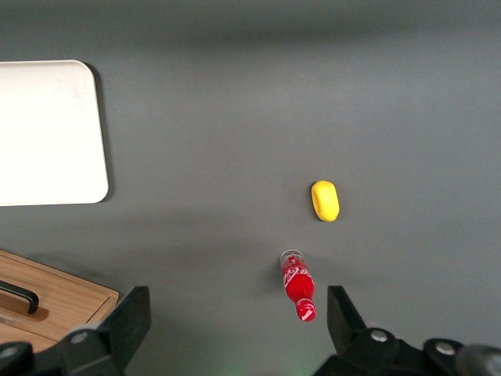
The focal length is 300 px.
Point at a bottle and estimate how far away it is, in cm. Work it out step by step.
Position in the image: (298, 281)
Edges: (285, 289), (313, 282)
Apparent size = √((313 − 285)² + (289 − 282)²) = 29 px
Physical size ≈ 5.0 cm
Depth = focal length × physical size ÷ apparent size = 300 × 5.0 ÷ 29 = 51.7 cm
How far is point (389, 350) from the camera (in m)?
0.088
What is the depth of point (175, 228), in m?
0.618
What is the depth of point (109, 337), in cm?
10.5
